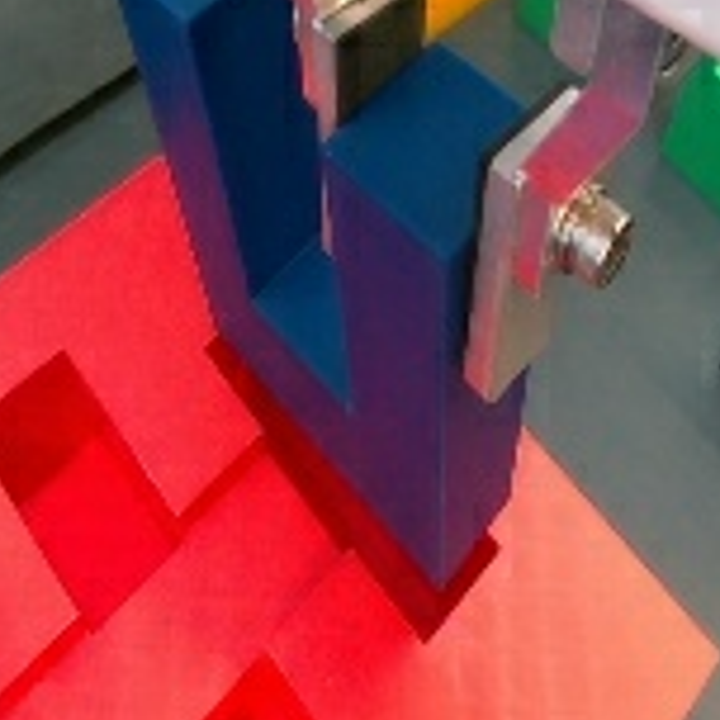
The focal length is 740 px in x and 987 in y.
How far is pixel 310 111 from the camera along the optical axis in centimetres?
19.4

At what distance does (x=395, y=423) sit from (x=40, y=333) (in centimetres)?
14.1

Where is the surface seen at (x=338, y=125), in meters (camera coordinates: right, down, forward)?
(-0.004, -0.032, 0.138)

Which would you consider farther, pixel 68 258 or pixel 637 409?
pixel 637 409

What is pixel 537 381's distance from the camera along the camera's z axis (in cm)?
31.5

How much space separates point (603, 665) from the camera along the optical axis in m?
0.210

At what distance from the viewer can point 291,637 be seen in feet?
0.688

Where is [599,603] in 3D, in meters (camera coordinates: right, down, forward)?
(0.072, 0.055, 0.217)

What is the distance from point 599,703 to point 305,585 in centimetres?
9.0

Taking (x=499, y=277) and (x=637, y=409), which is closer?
(x=499, y=277)

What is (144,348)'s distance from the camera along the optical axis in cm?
24.8

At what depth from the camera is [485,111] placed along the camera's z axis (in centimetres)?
13.6

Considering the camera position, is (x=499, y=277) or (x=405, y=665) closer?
(x=499, y=277)

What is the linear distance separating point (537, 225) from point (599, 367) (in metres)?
0.222

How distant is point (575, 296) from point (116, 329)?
7.82 inches

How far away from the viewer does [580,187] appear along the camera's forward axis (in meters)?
0.111

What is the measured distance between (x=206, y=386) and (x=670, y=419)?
194 mm

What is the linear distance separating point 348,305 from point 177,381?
10.5 cm

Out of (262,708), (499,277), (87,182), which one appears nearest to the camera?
(499,277)

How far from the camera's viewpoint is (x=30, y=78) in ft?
1.143

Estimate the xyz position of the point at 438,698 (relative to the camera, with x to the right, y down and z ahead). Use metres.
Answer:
(0.022, 0.072, 0.204)

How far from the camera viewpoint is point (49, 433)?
26.1 centimetres

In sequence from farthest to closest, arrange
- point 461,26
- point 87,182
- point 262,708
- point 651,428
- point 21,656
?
1. point 461,26
2. point 87,182
3. point 651,428
4. point 262,708
5. point 21,656
